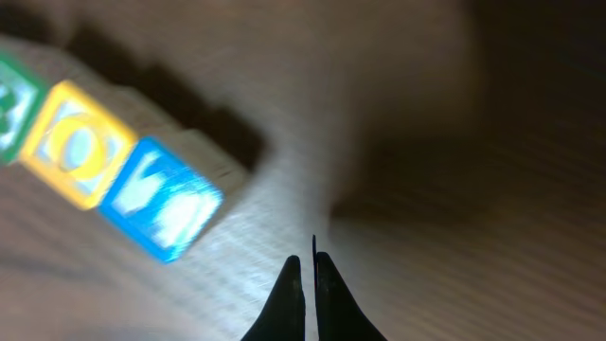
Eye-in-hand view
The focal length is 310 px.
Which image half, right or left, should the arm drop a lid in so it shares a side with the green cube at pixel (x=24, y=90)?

left

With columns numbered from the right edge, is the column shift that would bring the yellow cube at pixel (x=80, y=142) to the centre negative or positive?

negative

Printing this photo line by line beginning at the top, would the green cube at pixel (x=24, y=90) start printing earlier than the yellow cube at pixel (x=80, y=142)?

yes

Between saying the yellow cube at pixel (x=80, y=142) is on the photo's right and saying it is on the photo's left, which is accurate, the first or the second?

the second

